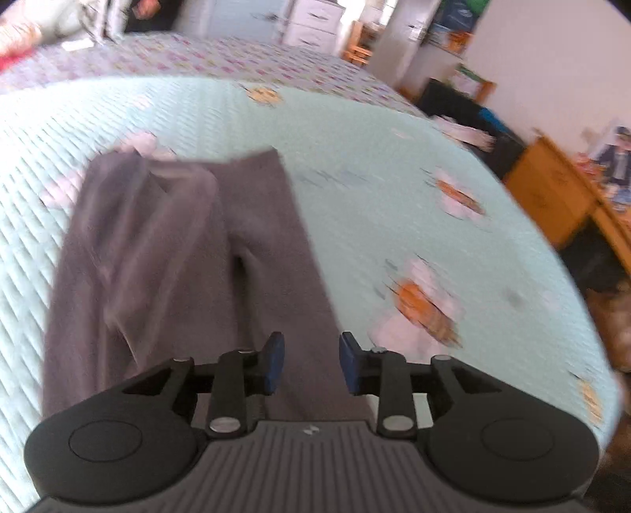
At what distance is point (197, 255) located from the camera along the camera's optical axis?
0.632ft

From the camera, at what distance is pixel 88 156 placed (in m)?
0.28

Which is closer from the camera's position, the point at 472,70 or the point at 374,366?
the point at 374,366

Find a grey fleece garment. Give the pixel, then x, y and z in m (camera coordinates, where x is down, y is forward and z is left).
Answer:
(177,253), at (-0.010, 0.188, 0.091)

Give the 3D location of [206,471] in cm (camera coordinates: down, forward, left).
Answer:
(4.0, 4.5, 2.0)

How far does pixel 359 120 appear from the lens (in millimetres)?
576

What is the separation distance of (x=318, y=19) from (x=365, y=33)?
2.49m

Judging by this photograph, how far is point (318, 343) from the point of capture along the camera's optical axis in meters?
0.19

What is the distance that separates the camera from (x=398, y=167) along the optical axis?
477 millimetres

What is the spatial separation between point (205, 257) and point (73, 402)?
137 millimetres

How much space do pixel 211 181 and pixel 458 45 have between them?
253.9 centimetres

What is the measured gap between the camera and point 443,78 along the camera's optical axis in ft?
5.85

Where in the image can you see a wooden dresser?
[559, 197]

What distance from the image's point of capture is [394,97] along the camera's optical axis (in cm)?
86.5

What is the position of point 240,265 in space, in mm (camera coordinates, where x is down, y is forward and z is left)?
(-1, 211, 50)

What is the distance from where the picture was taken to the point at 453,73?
1623mm

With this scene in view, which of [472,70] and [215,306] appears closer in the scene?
[215,306]

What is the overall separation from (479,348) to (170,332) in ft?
0.96
